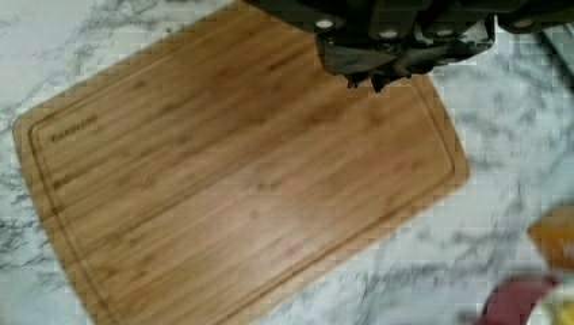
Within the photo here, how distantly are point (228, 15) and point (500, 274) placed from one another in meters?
0.41

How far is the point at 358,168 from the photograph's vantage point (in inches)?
17.48

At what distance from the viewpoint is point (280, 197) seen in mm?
432

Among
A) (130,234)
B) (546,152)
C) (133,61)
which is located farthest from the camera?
(546,152)

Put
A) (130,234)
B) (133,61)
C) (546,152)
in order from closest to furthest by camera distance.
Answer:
(130,234), (133,61), (546,152)

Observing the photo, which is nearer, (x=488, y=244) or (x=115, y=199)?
(x=115, y=199)

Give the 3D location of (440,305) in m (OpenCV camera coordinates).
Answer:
(0.156, 0.156, 0.443)

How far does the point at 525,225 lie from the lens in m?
0.47

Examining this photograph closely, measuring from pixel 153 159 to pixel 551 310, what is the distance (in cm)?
39.5

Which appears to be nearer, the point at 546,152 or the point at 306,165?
the point at 306,165

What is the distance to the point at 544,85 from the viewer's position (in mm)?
494

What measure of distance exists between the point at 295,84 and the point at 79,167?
23.8 centimetres

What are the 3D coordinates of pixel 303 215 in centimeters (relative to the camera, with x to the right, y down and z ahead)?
(1.1, 6.0, 43.1)

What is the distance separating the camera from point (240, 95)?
44.6cm

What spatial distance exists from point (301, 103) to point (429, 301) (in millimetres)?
250

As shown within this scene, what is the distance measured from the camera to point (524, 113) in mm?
487

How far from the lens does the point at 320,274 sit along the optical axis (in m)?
0.43

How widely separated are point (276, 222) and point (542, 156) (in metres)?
0.32

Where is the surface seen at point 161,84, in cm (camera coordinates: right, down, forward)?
(-13.9, -7.8, 44.2)

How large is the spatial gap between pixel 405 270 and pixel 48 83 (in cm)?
42.9

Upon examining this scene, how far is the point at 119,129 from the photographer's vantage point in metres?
0.43

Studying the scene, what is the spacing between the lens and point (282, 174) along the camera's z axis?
1.430 ft
